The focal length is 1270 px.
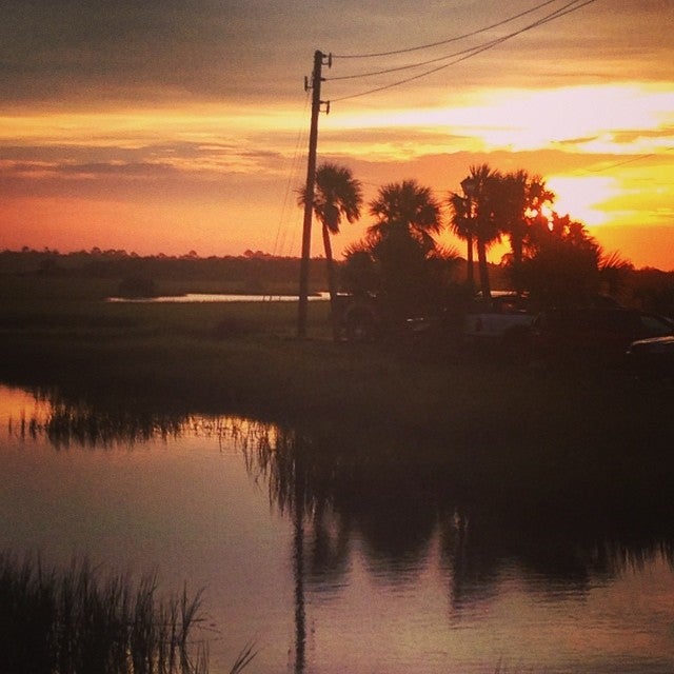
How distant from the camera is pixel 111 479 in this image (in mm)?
18734

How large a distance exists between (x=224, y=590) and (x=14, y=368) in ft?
101

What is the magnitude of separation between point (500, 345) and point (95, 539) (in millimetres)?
26705

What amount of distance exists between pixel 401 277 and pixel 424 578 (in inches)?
1558

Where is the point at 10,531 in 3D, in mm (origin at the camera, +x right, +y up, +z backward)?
(-3725, -2213, -14523)

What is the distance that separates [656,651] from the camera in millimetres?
9828

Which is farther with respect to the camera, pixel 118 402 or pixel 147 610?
pixel 118 402

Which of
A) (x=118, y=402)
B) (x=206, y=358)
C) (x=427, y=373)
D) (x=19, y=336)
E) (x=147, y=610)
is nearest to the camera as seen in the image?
(x=147, y=610)

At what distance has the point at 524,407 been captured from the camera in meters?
25.6

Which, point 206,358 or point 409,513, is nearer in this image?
point 409,513

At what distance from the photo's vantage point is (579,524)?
14914mm

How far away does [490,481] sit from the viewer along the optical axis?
17.9m

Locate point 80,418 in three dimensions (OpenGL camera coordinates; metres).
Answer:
(-5.20, -1.65, -25.84)

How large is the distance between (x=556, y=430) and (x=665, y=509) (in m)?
6.92

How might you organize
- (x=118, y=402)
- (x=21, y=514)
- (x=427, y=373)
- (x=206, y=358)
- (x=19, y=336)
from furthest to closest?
(x=19, y=336)
(x=206, y=358)
(x=427, y=373)
(x=118, y=402)
(x=21, y=514)

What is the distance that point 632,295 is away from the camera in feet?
180

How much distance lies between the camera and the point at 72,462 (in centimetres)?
2061

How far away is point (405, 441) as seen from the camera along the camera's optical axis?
73.1ft

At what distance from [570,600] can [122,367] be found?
2980 centimetres

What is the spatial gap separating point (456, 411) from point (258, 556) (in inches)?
495

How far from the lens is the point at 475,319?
133 feet

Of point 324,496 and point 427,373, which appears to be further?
point 427,373

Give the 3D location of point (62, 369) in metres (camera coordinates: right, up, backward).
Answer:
(-8.63, -1.01, -40.09)
